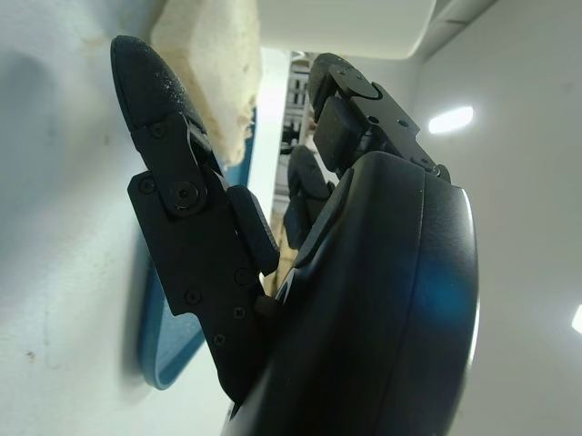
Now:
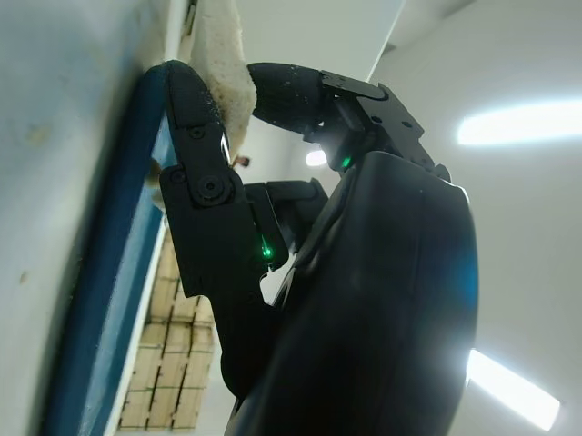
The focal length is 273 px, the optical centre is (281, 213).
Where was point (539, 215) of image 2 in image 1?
out of view
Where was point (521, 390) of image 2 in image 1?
out of view
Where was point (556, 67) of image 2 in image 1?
out of view
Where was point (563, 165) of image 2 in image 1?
out of view
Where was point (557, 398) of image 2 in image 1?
out of view
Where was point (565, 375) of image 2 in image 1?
out of view
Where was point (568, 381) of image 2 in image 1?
out of view
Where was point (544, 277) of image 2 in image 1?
out of view
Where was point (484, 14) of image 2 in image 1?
out of view
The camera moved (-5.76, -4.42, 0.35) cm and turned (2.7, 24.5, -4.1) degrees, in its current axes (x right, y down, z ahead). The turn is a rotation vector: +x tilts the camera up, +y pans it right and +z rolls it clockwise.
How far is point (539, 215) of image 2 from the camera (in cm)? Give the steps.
In image 1: out of view, so can't triangulate
Estimated depth: about 178.2 cm
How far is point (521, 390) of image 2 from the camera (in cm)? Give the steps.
In image 1: out of view, so can't triangulate
Estimated depth: about 176.2 cm
